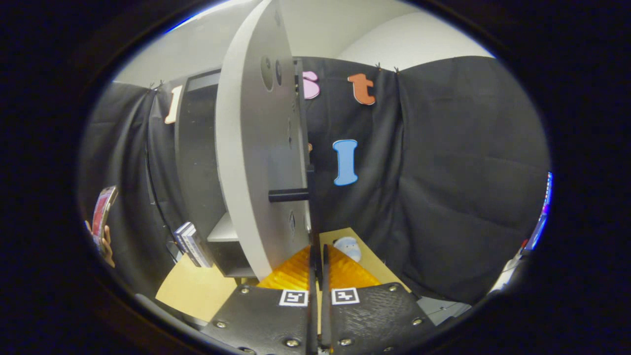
what is distance of the spot at [352, 100] to the camera
(Unit: m) Answer in a sentence.

The spot at [352, 100] sits 0.885 m from the camera.

Work out whether the spot at [193, 192] or the spot at [397, 176] is the more distant one. Answer in a sentence.

Comparing how far the spot at [193, 192] and the spot at [397, 176] are from the camera, the farther is the spot at [397, 176].

The spot at [320, 168] is how far from the spot at [352, 100], in m? Answer in a sentence.

The direct distance between the spot at [352, 100] and the spot at [320, 168] works out to 0.545 m.

Estimate the distance that separates the spot at [193, 192] and the spot at [397, 176]. (Unit: m) Answer in a sentence.

As the crow flies, the spot at [193, 192] to the spot at [397, 176] is 1.208 m.

